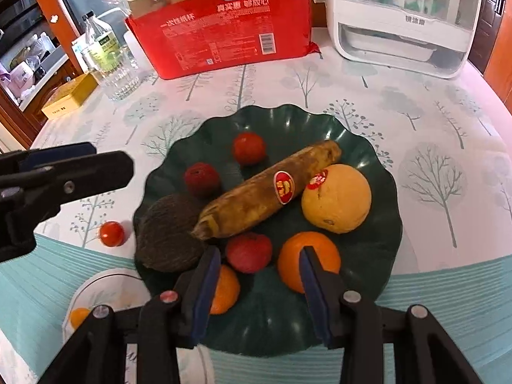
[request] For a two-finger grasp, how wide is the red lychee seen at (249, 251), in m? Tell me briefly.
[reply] Measured across, the red lychee seen at (249, 251) comes to 0.035m.
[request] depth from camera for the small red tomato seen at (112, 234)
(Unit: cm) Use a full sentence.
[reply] Relative to the camera, the small red tomato seen at (112, 234) sits at a depth of 20.7cm.
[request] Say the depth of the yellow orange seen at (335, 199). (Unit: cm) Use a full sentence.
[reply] Seen from the camera, the yellow orange seen at (335, 199) lies at a depth of 15.9cm.
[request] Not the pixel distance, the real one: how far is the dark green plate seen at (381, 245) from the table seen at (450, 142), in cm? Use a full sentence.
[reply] The vector from the dark green plate seen at (381, 245) to the table seen at (450, 142) has a length of 19.1cm.
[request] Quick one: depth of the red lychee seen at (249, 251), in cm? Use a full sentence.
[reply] Measured from the camera, the red lychee seen at (249, 251) is 16.1cm away.
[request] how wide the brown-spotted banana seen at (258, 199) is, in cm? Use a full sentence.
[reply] The physical width of the brown-spotted banana seen at (258, 199) comes out to 3.3cm.
